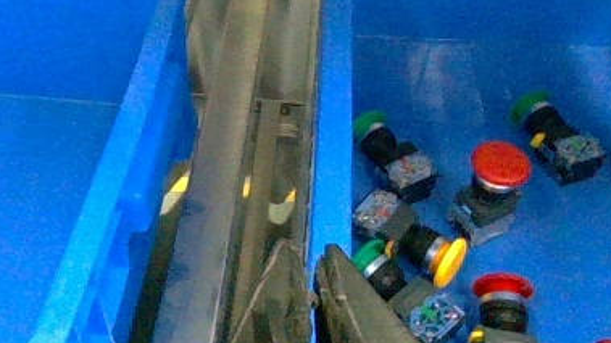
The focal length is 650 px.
* **true width of the red button at [500, 165]:** 41 mm
